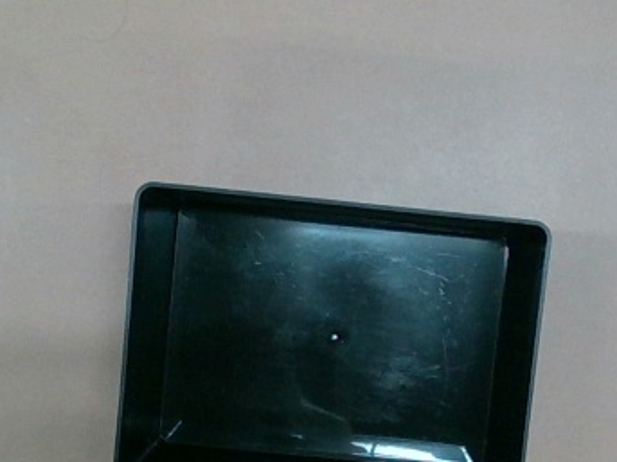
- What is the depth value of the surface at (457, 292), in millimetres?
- It's 624 mm away.
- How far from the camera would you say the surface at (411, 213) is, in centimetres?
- 56.2 cm, roughly.
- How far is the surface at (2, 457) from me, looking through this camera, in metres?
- Depth: 0.652 m.
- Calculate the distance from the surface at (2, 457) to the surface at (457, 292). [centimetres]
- Straight line: 44.9 cm.
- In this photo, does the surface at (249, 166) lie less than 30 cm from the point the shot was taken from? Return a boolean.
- false
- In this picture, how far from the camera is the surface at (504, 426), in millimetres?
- It's about 588 mm away.
